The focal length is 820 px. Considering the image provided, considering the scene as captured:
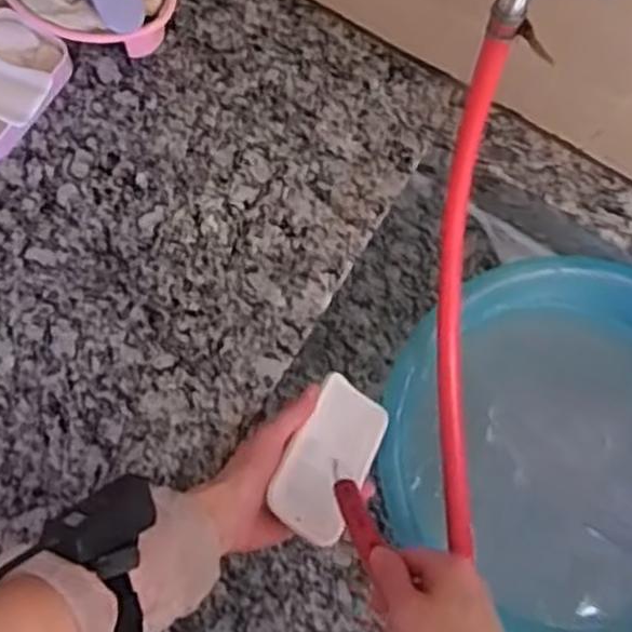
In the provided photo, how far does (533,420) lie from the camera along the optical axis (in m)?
0.832

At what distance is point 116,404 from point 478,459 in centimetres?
34.9

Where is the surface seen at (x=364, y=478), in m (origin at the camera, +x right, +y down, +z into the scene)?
(0.037, 0.126, 0.698)

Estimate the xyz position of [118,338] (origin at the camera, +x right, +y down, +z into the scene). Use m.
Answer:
(-0.170, 0.016, 0.699)

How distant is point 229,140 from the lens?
0.736 meters

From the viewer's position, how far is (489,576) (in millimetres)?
811

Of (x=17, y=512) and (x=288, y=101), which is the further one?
(x=288, y=101)

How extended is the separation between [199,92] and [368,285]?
0.943 ft

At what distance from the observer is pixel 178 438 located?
2.258 feet

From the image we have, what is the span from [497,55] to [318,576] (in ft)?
1.725

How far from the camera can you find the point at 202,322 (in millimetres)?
707

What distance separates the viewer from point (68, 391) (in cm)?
68.7

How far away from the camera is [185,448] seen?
687mm

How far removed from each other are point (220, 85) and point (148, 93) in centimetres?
6.9

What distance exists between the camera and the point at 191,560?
1.925 feet

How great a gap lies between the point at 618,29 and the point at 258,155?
31.6 cm

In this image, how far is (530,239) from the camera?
2.982 ft

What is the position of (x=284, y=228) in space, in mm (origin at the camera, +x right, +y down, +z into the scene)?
(-29, -81, 728)

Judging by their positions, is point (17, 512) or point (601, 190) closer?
point (17, 512)

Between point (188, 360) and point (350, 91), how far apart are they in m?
0.292
